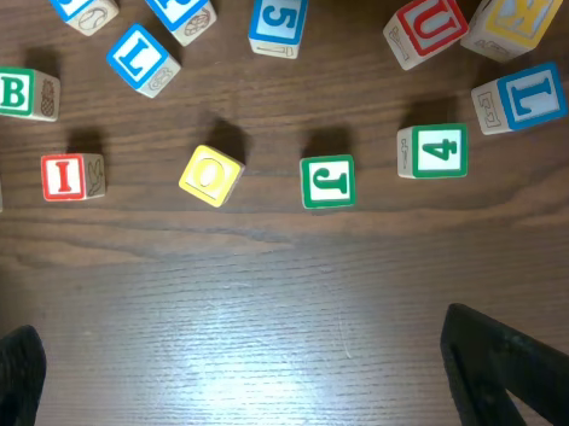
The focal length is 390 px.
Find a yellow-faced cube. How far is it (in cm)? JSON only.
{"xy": [214, 170], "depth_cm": 23.9}
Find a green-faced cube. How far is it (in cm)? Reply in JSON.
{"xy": [431, 144], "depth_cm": 22.2}
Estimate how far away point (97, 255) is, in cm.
28.9
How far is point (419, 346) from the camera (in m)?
0.264
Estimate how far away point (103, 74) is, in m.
0.273
